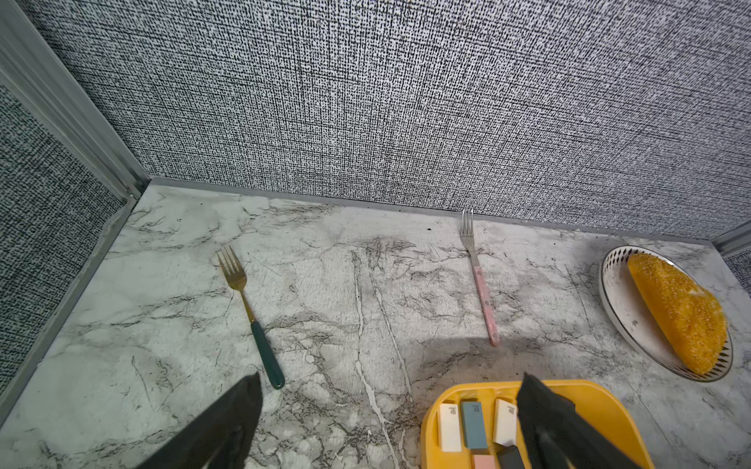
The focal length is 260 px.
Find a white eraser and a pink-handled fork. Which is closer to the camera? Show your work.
White eraser: at (504, 434), depth ≈ 8.3 cm
Pink-handled fork: at (465, 230), depth ≈ 45.9 cm
Compare the depths: 8.3 < 45.9
Answer: white eraser
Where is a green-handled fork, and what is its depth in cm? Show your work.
Pixel: (233, 271)
Edge pixels: (223, 249), (282, 386)
Span in the image = sqrt((282 - 223)^2 + (386 - 249)^2) = 149 px
Real span ≈ 19.5 cm
Depth = focal length * real span / span in the image = 260 * 19.5 / 149 = 34.0 cm
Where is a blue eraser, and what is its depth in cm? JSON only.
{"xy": [473, 422], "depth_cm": 30.2}
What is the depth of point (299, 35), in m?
0.298
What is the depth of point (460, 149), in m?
0.411
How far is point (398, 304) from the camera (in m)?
0.377
